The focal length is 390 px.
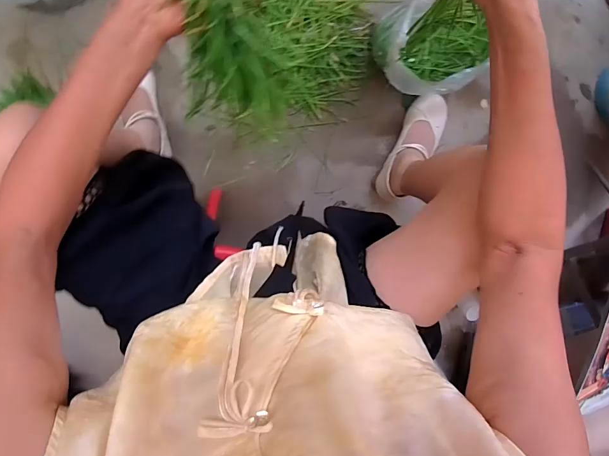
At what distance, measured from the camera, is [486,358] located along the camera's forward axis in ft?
0.870

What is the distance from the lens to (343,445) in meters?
0.191

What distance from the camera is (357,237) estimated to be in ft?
1.801

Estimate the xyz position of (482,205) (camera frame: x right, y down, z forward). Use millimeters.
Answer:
(172, -22, 353)

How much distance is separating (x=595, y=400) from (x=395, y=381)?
49.6 cm

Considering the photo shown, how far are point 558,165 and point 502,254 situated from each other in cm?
9.7

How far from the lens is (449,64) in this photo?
71.1 centimetres

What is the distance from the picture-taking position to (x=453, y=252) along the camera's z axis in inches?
16.74

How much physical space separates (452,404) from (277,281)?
0.902 ft

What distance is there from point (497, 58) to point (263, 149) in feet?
1.934

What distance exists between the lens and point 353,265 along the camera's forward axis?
19.92 inches

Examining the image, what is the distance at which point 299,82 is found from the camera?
2.434ft

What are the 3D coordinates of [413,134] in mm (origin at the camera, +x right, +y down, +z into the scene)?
(224, -193, 769)

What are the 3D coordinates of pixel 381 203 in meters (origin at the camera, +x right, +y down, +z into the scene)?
(0.173, -0.056, 0.879)

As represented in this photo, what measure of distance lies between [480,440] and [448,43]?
2.382 feet

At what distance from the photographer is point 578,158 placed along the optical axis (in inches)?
33.79

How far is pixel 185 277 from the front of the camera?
0.494m
